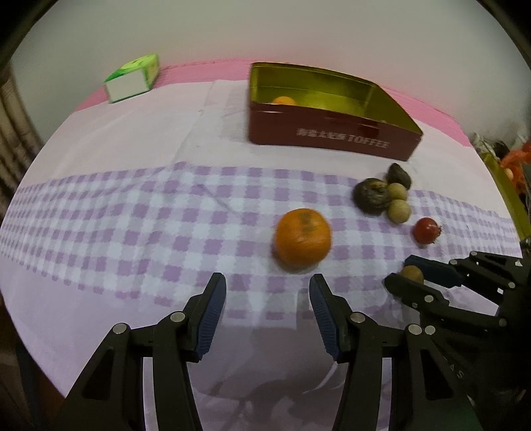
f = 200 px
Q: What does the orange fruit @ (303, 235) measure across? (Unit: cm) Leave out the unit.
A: 3.9
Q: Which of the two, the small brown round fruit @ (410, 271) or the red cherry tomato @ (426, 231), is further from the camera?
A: red cherry tomato
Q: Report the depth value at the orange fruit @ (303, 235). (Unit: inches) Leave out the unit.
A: 5.1
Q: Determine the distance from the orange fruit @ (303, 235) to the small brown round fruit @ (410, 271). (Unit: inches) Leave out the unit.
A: 3.9
